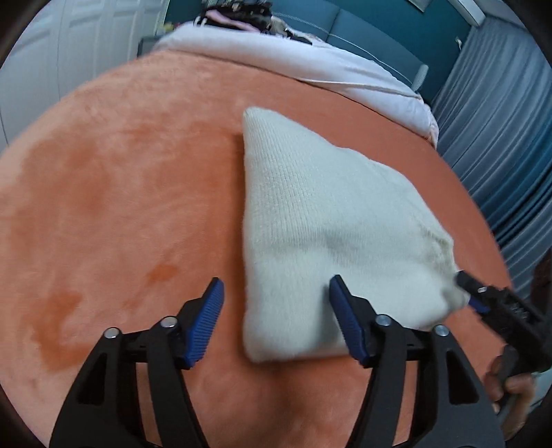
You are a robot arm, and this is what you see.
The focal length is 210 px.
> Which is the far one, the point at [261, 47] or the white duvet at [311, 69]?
The white duvet at [311, 69]
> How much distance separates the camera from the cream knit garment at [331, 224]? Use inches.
6.2 in
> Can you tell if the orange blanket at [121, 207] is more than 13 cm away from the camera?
Yes
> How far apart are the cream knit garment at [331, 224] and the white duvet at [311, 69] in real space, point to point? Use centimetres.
83.5 cm
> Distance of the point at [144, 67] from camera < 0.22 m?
No
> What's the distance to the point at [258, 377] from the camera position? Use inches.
5.1 in
